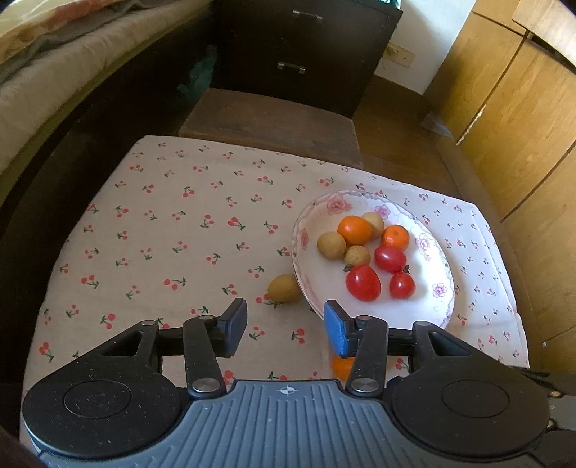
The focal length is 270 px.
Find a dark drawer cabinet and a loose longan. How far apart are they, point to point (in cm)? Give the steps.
Dark drawer cabinet: at (302, 46), depth ~ 68.9 cm
Loose longan: at (284, 288), depth ~ 21.9 cm
Gap in the image plane ~ 66.7 cm
Depth gap = 68.9 - 21.9 = 47.0 cm
Straight-line distance = sqrt(gap in the image plane**2 + depth gap**2) = sqrt(66.7**2 + 47.0**2) = 81.6 cm
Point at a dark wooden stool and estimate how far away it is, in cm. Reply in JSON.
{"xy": [270, 122], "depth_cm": 38.7}
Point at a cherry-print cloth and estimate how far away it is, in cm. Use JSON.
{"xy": [172, 234], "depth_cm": 24.2}
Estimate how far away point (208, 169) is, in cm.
30.7
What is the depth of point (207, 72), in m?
0.704
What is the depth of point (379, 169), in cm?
82.6
